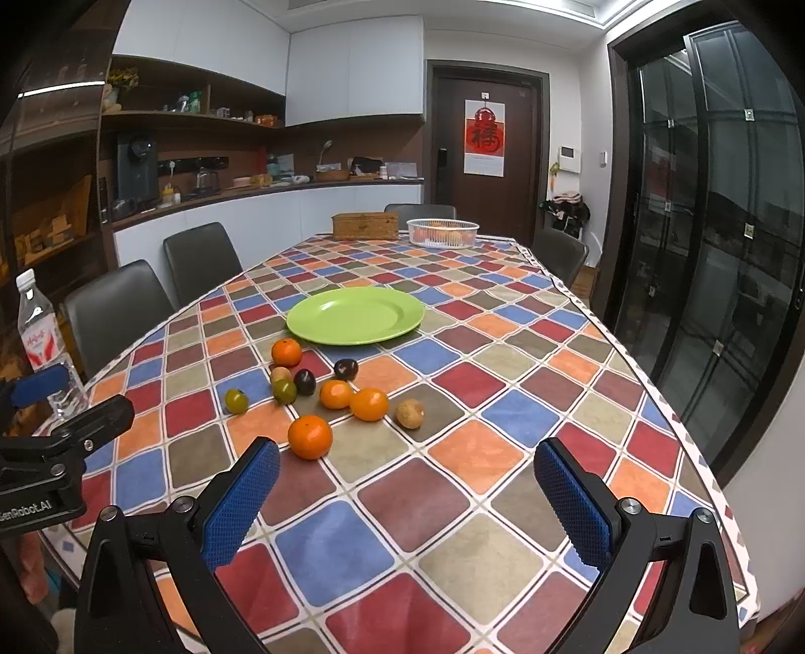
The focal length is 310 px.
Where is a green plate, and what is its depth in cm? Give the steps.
Pixel: (361, 314)
Edge pixels: (286, 321), (423, 310)
Size in pixels = √((423 − 286)² + (321 − 310)²) = 137 px
Real size ≈ 21.6 cm
Depth = focal length × real size / size in pixels = 310 × 21.6 / 137 = 48.9 cm
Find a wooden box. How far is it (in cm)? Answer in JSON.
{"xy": [347, 226], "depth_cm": 111.0}
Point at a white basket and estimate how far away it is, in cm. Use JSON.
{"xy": [426, 232], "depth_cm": 101.7}
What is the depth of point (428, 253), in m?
0.929
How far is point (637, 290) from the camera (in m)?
1.516
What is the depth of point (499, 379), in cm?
36.5
